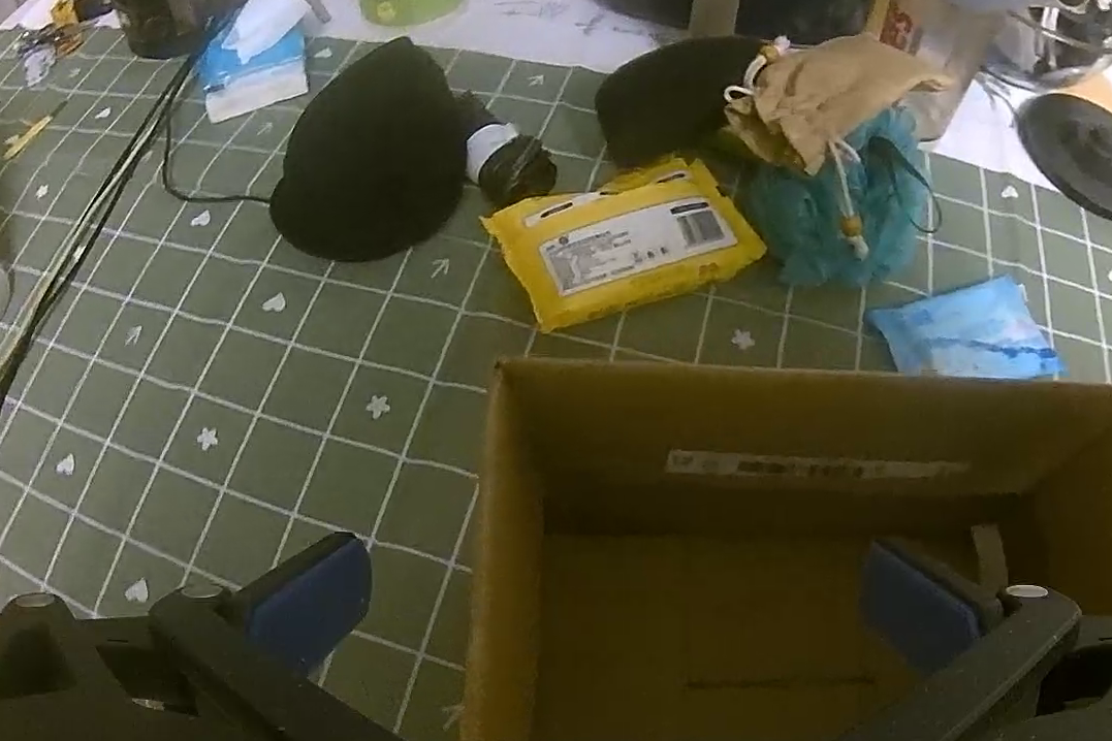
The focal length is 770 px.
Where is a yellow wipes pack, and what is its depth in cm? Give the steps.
Location: (661, 229)
Edges: (513, 273), (736, 208)
Span in the image = sqrt((736 - 513)^2 + (273 - 208)^2) = 232 px
Actual span ≈ 14.0 cm
Depth = focal length * actual span / span in the image = 770 * 14.0 / 232 = 46.5 cm
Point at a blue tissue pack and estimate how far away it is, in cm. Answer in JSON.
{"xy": [964, 332], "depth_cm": 43.1}
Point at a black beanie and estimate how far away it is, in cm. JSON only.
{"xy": [374, 155], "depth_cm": 40.4}
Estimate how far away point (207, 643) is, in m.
0.076
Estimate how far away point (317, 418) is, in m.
0.401
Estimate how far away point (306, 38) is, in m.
0.577
